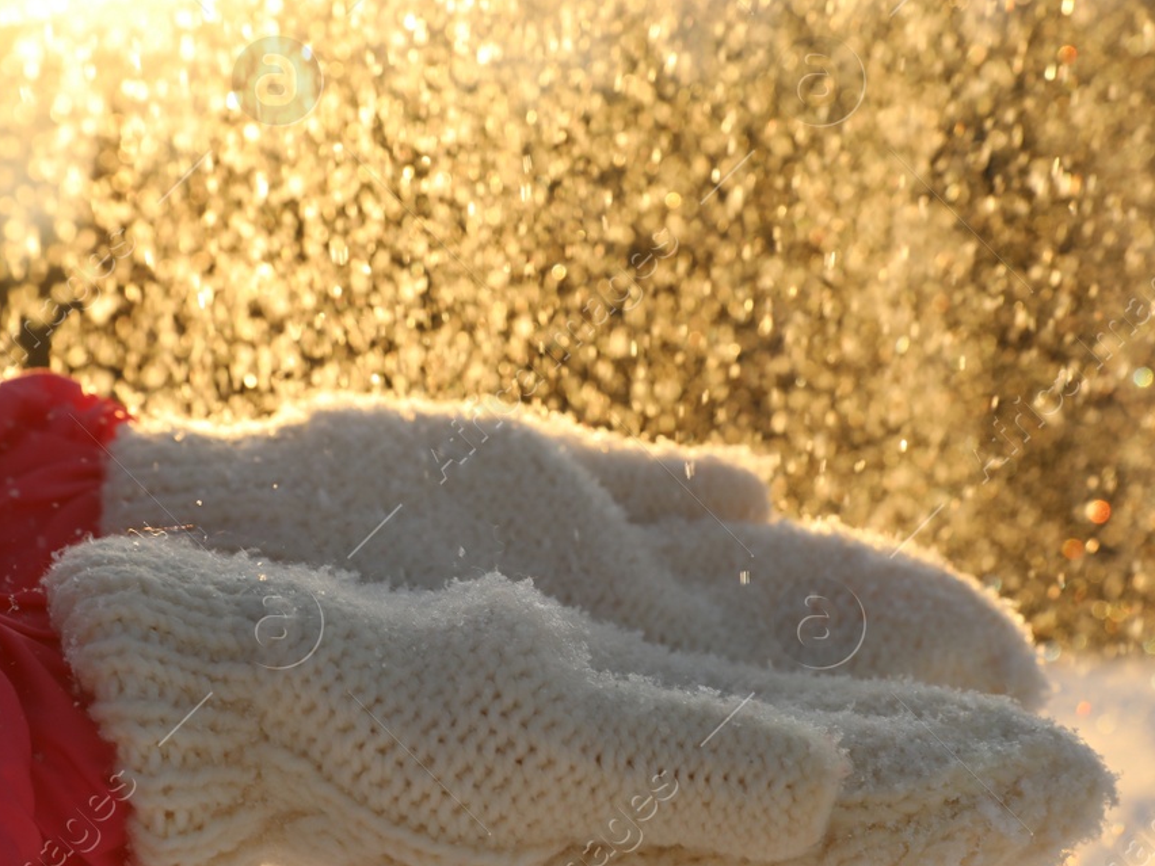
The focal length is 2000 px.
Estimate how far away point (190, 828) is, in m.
0.425
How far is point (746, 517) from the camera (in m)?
0.575
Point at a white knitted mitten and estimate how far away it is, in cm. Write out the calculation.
Position in the image: (541, 769)
Edges: (82, 682), (1079, 838)
Apparent size = √((1079 − 82)² + (838 − 682)²) = 1009 px
True size ≈ 22.0 cm
Distance = focal length × true size / apparent size = 2000 × 22.0 / 1009 = 43.6 cm
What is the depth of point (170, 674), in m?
0.424
